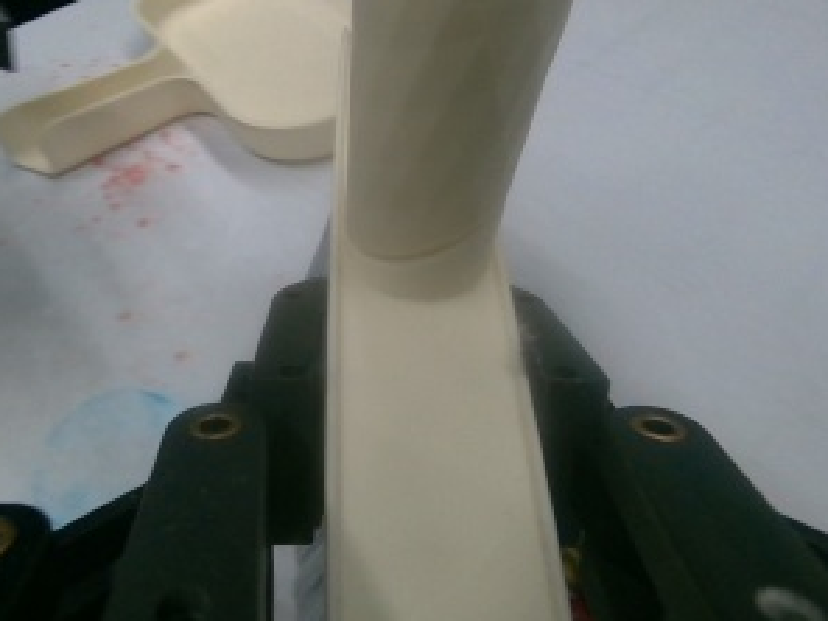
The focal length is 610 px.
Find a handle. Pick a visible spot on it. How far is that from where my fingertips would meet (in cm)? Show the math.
Where the fingertips would meet: pixel (402, 348), depth ≈ 11.2 cm
Handle: pixel (57, 130), depth ≈ 24.8 cm
Forward = object depth - fingertip depth = 24.8 - 11.2 = 13.6 cm
Right of the fingertips ≈ -13.0 cm
Down from the fingertips ≈ -8.1 cm
Straight-line distance = sqrt(forward^2 + right^2 + down^2) = sqrt(13.6^2 + (-13.0)^2 + (-8.1)^2) = 20.5 cm
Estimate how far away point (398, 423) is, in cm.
8.0
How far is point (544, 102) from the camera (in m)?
0.247
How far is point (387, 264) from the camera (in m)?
0.096
